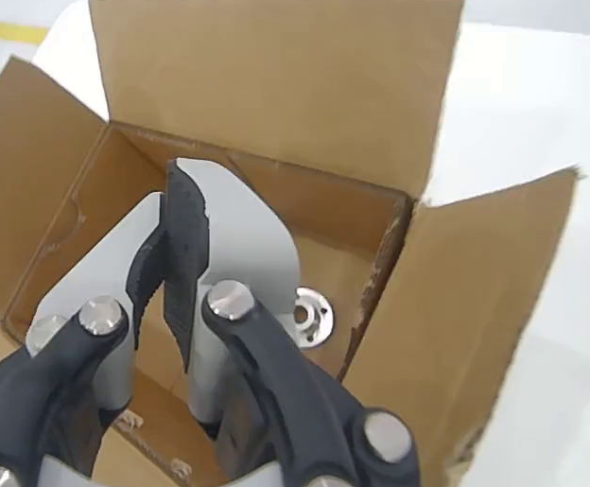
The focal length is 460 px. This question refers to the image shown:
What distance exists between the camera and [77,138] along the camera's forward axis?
0.404 m

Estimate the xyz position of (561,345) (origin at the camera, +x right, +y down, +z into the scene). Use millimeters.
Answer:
(214, 83, 434)

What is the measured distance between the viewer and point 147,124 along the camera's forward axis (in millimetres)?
407

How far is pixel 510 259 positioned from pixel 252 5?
0.729 ft

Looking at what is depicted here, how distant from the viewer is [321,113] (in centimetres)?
32.3

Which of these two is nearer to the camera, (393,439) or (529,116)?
(393,439)

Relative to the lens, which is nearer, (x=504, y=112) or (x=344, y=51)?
(x=344, y=51)

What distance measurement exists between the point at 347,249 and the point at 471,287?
250 millimetres

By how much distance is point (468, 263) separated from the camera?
254 mm

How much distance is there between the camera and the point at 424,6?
26.2 cm

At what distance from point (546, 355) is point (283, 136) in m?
0.287

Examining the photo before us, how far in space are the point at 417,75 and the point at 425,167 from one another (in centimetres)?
5.8

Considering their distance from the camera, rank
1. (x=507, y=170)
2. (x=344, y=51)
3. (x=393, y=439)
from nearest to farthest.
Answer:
(x=393, y=439)
(x=344, y=51)
(x=507, y=170)

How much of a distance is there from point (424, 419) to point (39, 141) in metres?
0.363

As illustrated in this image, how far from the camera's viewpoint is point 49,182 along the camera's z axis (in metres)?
0.392

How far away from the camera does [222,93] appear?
35.2 centimetres

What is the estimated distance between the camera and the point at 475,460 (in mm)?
414

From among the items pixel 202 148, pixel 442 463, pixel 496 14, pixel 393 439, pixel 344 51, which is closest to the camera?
pixel 393 439

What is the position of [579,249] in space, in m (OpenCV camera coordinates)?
(0.243, 0.004, 0.457)

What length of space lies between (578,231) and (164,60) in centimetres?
39.7

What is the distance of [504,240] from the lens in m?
0.239

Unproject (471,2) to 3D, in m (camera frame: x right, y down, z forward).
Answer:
(0.471, -0.646, 1.278)
